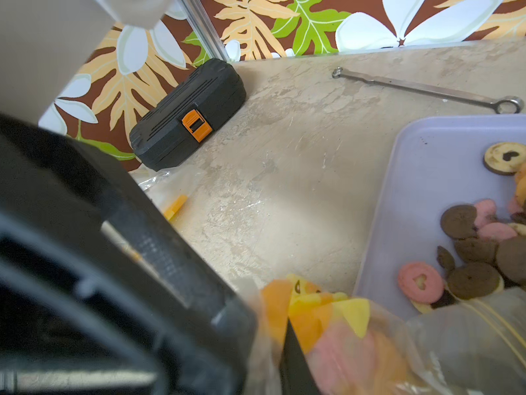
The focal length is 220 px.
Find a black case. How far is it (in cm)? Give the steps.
Location: (213, 93)
Opposite edges: (140, 159), (236, 73)
Size in the image = √((236 - 140)² + (159 - 73)²) = 129 px
True size ≈ 23.5 cm
Depth = focal length × true size / size in the image = 220 × 23.5 / 129 = 40.1 cm
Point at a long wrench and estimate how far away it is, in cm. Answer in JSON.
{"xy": [473, 99], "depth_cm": 23.9}
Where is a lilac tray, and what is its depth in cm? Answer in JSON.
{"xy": [436, 176], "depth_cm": 22.0}
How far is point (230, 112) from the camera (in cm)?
44.7
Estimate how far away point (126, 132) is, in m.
0.54
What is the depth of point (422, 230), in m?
0.20
